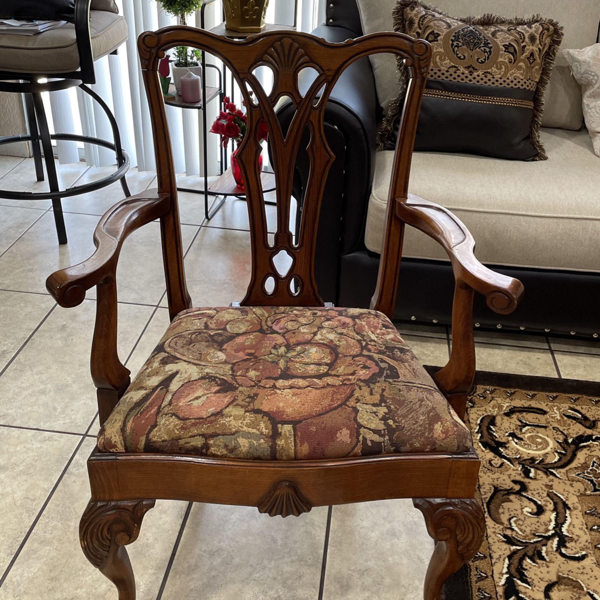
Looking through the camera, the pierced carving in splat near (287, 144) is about 1.81 meters away.
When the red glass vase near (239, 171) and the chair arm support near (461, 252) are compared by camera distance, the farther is the red glass vase.
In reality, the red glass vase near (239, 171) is 0.12 meters wide.
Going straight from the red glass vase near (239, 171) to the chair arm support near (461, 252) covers 1.45 meters.
